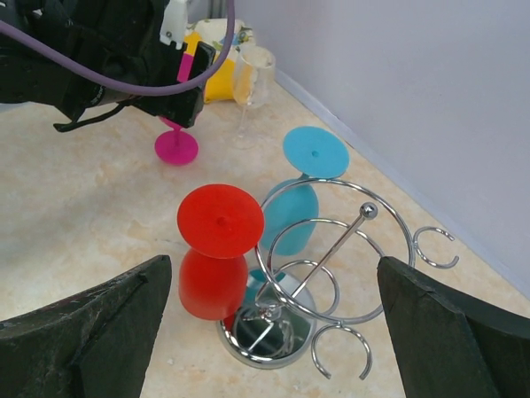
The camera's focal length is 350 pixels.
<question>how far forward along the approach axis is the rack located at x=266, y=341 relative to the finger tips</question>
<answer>Approx. 3.6 inches.</answer>
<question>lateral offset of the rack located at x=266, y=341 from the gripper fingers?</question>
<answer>Left by 0.8 inches.</answer>
